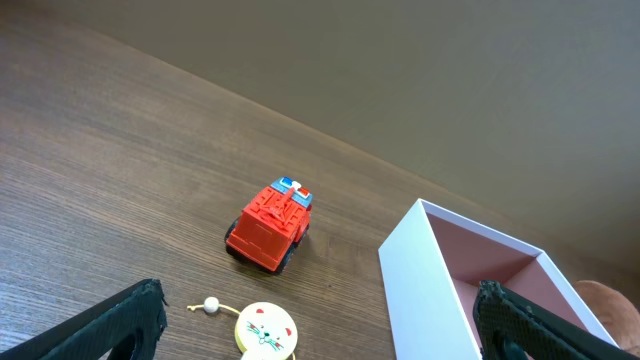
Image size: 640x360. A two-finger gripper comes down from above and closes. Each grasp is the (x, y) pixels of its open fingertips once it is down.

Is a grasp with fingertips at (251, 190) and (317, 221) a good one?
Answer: Yes

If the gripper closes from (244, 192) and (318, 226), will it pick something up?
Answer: Yes

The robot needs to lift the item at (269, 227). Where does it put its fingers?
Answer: [[225, 223], [307, 231]]

